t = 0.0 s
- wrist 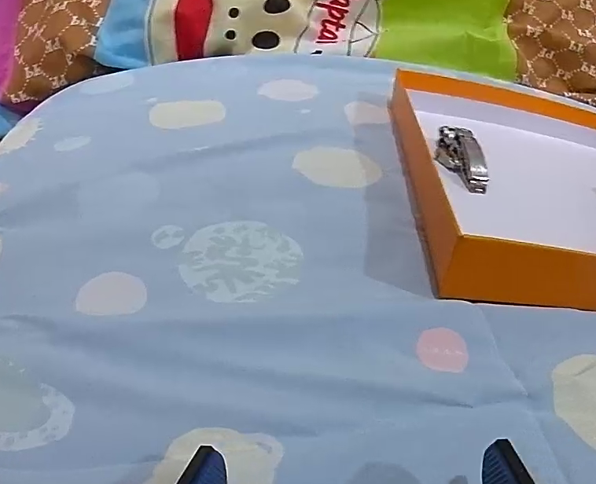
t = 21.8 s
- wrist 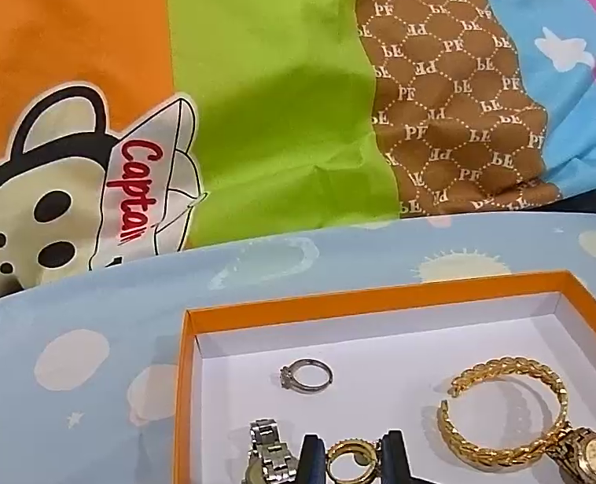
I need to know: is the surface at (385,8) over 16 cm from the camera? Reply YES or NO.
YES
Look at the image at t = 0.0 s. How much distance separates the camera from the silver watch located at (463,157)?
Approx. 26.1 cm
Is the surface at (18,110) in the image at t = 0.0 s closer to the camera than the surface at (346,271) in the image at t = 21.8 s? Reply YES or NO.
NO
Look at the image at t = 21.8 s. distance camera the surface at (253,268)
Approx. 29.5 cm
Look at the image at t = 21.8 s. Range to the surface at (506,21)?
Approx. 38.5 cm
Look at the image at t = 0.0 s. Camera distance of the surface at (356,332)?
Approx. 17.0 cm
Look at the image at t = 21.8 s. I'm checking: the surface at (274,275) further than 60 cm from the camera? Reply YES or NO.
NO
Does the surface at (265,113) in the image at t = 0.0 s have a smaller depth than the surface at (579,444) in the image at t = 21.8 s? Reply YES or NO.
NO
